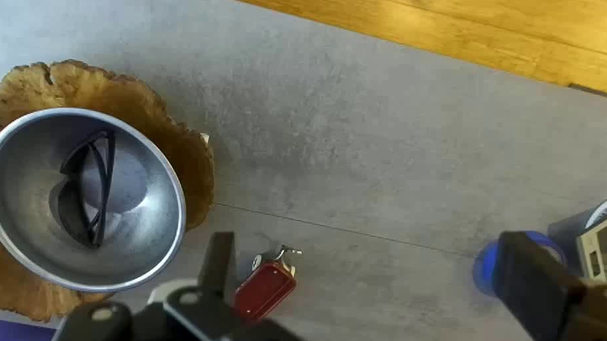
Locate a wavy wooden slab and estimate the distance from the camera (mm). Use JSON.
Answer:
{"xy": [140, 93], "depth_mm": 467}

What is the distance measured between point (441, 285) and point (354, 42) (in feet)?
1.074

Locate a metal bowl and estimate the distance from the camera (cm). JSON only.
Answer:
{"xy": [24, 222], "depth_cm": 49.4}

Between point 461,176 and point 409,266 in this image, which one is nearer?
point 461,176

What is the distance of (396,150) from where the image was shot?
1.836ft

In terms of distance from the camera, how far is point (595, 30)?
40.36 inches

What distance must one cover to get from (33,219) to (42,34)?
0.634 ft

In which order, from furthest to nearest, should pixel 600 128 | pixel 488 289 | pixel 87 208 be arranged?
pixel 488 289 > pixel 600 128 > pixel 87 208

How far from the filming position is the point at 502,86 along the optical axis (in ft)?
1.784

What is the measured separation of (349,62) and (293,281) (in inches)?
10.07

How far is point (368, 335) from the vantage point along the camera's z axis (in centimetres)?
64.7

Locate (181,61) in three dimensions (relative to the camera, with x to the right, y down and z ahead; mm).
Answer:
(-127, -114, 507)

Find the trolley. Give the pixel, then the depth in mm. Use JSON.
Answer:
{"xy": [267, 287], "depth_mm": 574}

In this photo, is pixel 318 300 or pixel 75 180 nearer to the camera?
pixel 75 180

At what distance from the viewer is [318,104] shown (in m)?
0.534

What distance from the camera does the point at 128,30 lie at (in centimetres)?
49.2

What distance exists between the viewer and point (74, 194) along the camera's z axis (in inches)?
20.77

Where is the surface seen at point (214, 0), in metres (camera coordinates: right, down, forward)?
(-0.089, -0.169, 0.489)

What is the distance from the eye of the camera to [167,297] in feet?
0.371

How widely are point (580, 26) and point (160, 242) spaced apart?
944mm
